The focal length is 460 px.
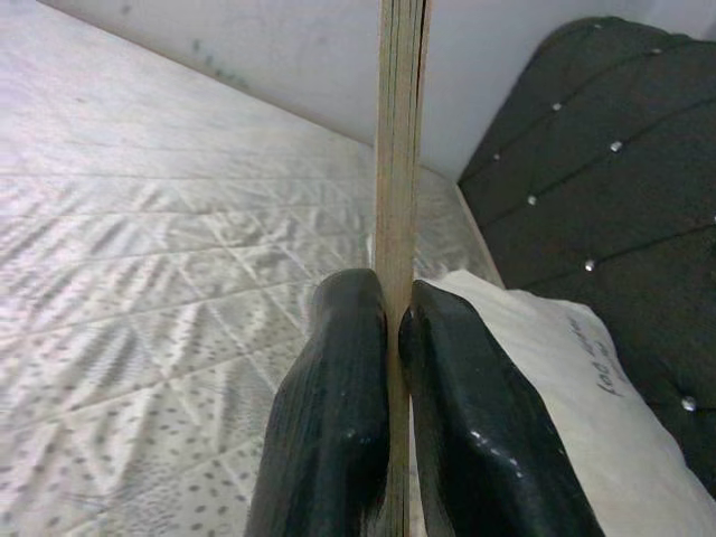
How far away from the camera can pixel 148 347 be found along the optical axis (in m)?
0.499

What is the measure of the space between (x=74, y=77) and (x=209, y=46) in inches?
15.99

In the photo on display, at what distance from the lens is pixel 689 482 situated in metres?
0.443

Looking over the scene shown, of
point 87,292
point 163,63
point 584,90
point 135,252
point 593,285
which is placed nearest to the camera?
point 87,292

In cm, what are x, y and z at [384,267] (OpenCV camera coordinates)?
(0.5, 0.0, 9.6)

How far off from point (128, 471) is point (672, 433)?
2.021 feet

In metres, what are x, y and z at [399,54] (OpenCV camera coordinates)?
(0.008, -0.042, 0.090)

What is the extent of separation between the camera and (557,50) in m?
1.097

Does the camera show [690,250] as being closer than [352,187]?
Yes

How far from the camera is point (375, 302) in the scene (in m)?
0.081

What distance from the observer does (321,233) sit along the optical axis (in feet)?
2.772

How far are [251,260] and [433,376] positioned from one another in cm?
65.1

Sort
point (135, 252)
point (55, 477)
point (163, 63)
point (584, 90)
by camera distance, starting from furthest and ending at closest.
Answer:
1. point (163, 63)
2. point (584, 90)
3. point (135, 252)
4. point (55, 477)

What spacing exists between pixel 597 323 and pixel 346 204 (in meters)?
0.536

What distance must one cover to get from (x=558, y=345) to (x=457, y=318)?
0.529 m

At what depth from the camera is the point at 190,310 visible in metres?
0.566

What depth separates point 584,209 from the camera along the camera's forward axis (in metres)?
0.836

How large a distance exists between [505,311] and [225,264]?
396 mm

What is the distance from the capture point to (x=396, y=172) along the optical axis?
9.4cm

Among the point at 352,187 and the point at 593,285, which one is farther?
the point at 352,187

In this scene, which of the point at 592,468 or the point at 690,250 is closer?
the point at 592,468

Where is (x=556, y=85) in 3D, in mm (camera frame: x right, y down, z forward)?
(452, -424, 1050)

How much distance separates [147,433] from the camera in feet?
1.399
